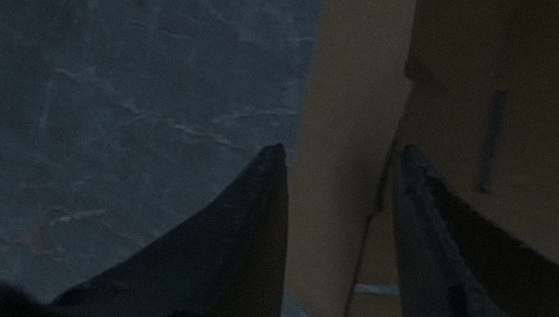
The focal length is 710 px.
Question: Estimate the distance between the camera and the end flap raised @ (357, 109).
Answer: 0.155 meters.

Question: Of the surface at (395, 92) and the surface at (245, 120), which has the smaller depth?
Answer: The surface at (395, 92).

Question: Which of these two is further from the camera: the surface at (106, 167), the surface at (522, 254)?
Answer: The surface at (106, 167).

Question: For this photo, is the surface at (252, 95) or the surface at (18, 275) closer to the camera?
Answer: The surface at (252, 95).

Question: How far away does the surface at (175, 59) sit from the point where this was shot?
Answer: 0.264 meters.

